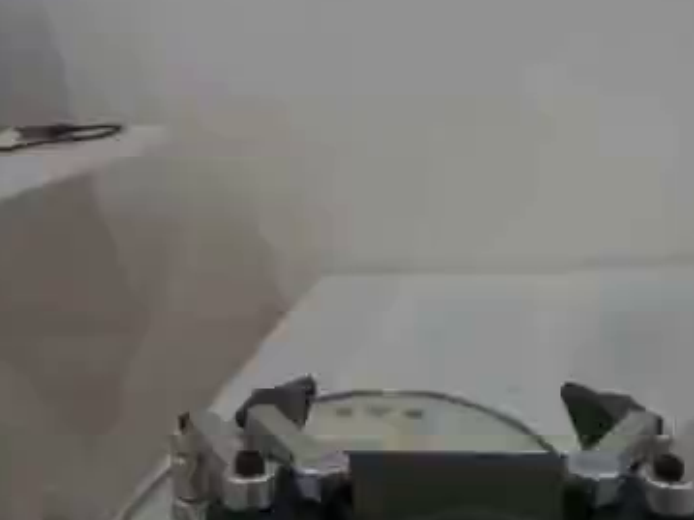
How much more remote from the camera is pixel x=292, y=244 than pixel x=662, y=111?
That's about 199 millimeters.
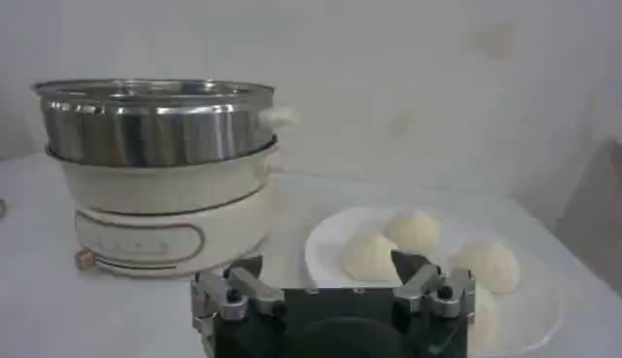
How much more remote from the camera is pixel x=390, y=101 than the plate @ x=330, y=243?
That's about 254 millimeters.
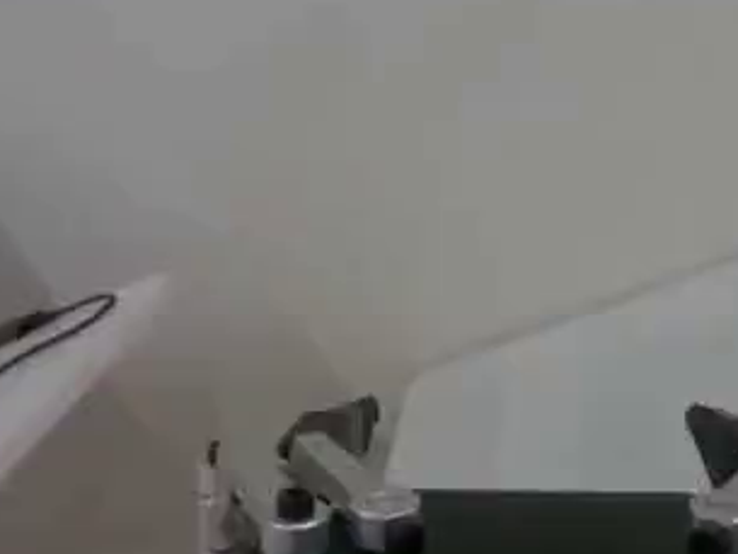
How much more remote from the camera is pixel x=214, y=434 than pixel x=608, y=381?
That's about 291 millimeters.
